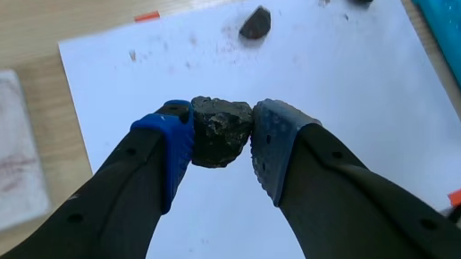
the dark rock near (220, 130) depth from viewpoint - 14.3 centimetres.
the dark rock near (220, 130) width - 2.3 centimetres.
